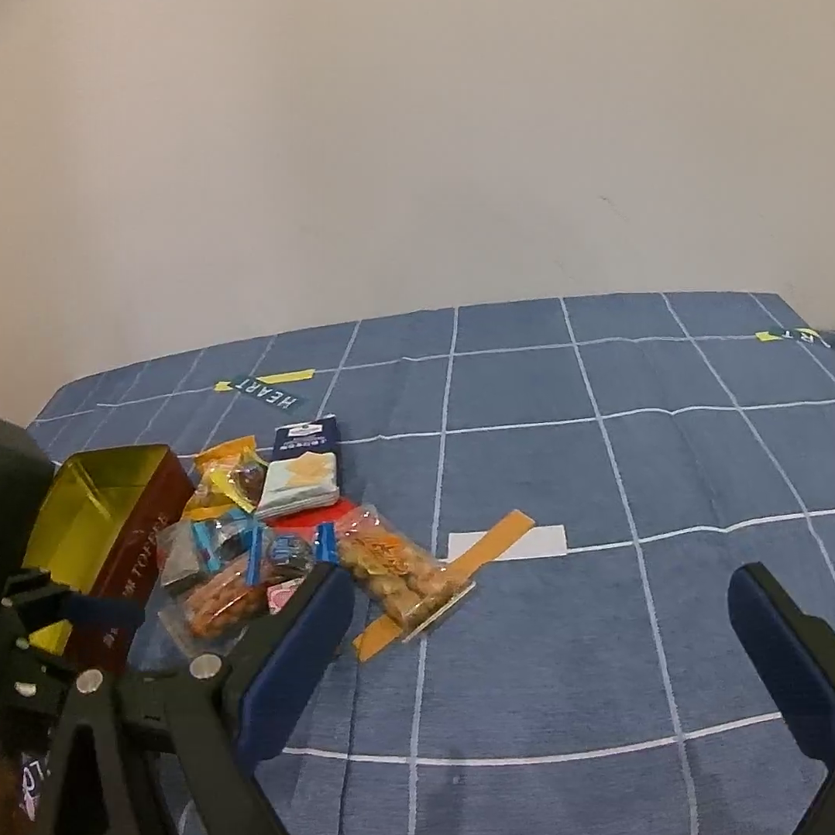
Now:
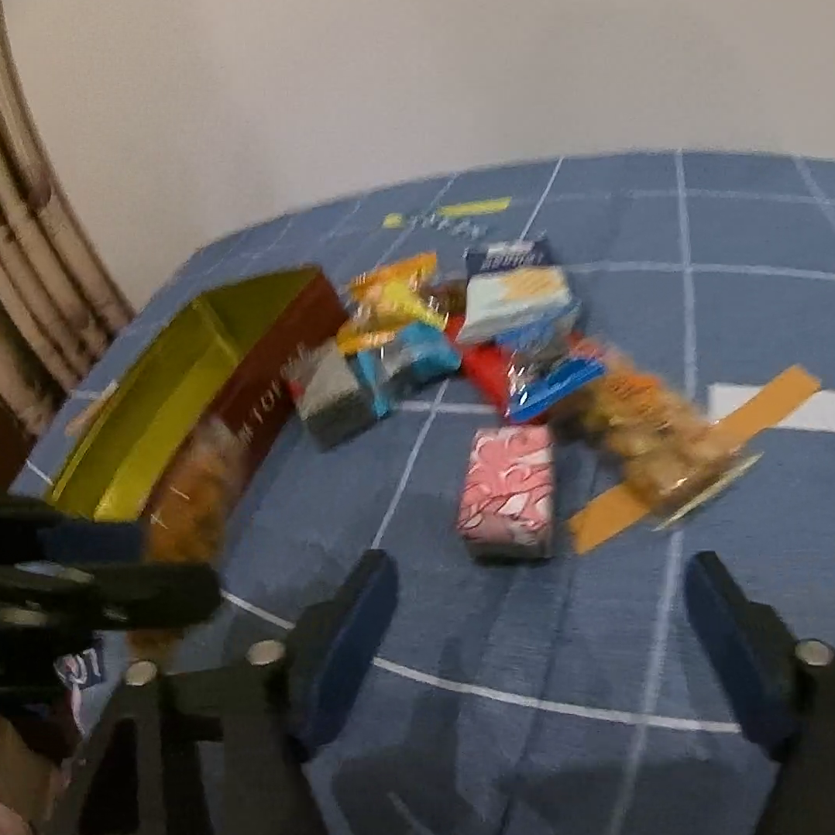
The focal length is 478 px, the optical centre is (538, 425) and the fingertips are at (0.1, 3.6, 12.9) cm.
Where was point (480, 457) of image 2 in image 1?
[275, 604]
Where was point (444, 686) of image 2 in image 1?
[288, 751]
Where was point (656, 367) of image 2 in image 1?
[405, 526]
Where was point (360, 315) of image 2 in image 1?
[201, 491]
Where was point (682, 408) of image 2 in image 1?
[417, 558]
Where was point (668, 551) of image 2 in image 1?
[419, 655]
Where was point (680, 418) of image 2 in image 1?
[416, 565]
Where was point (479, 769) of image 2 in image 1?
[319, 799]
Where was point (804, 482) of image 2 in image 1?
[517, 597]
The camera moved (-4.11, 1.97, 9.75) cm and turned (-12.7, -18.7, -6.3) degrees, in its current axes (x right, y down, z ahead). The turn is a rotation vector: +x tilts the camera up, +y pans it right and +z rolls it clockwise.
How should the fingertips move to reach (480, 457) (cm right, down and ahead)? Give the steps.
In image 1: (275, 604)
Lens distortion: too large to triangulate
Depth by eye ≈ 18.1 cm
Right of the camera = (x − centre x) × depth ÷ focal length = (480 − 538) × 18.1 ÷ 478 = -2.2 cm
Down from the camera = (y − centre y) × depth ÷ focal length = (457 − 425) × 18.1 ÷ 478 = 1.2 cm
Offset = (right, down, depth) − fingertips = (-2.2, 1.2, 18.1) − (0.1, 3.6, 12.9) = (-2.3, -2.4, 5.2) cm
Would the fingertips close on that exact spot? no
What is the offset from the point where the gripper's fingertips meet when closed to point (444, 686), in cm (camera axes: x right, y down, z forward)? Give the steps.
In image 1: (288, 751)
Lens distortion: too large to triangulate
Depth by eye ≈ 14.7 cm
Right of the camera ≈ -3.3 cm
Down from the camera ≈ 9.1 cm
Offset = (right, down, depth) − fingertips = (-3.3, 9.1, 14.7) − (0.1, 3.6, 12.9) = (-3.4, 5.5, 1.8) cm
Would the fingertips close on that exact spot? no
